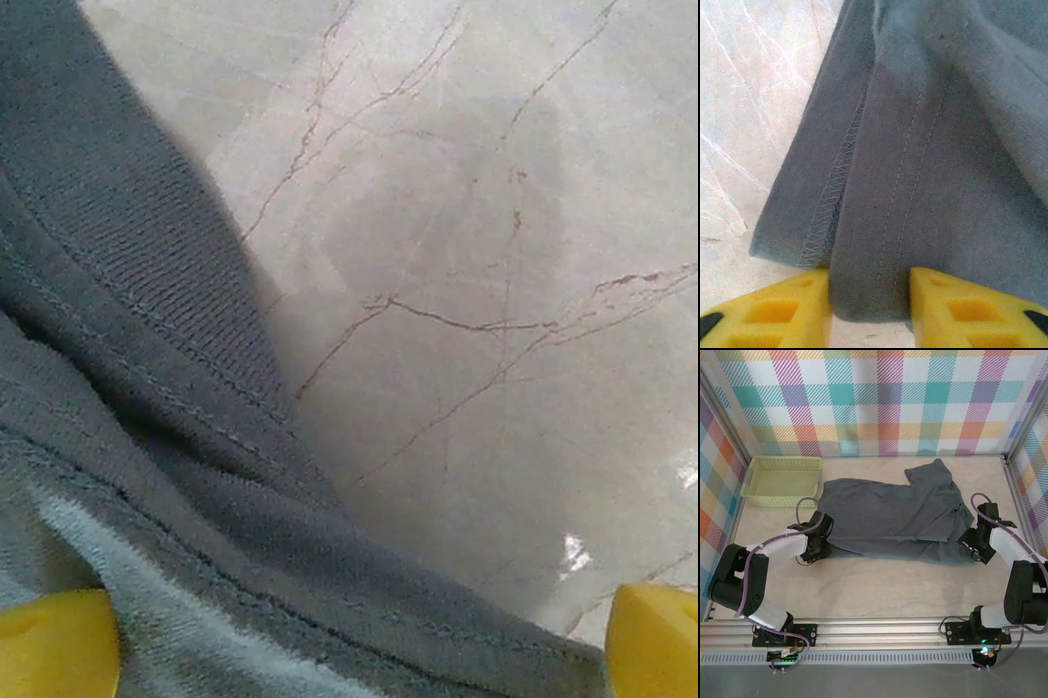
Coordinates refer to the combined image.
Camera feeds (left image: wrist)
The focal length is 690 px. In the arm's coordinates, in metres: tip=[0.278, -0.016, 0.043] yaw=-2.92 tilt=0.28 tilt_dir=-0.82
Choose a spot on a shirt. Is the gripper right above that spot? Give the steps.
Shirt: pixel (323, 607)
Going straight down, the gripper lands at: (360, 623)
Error right in the image ≈ -0.004 m
Error up in the image ≈ 0.006 m
Image right, in the arm's axes = (cos(yaw), sin(yaw)) = (cos(-2.92), sin(-2.92)) = (-0.976, -0.220)
Image up, in the arm's axes = (-sin(yaw), cos(yaw)) = (0.220, -0.976)
Move = error right × image right + error up × image up = -0.004 × (-0.976, -0.220) + 0.006 × (0.220, -0.976) = (0.005, -0.005) m
Goal = tip + move = (0.278, -0.016) + (0.005, -0.005) = (0.283, -0.021) m
Distance to move = √(0.005² + (-0.005)²) = 0.007 m
Lined up (within 0.02 m)? 0.007 < 0.02, so yes
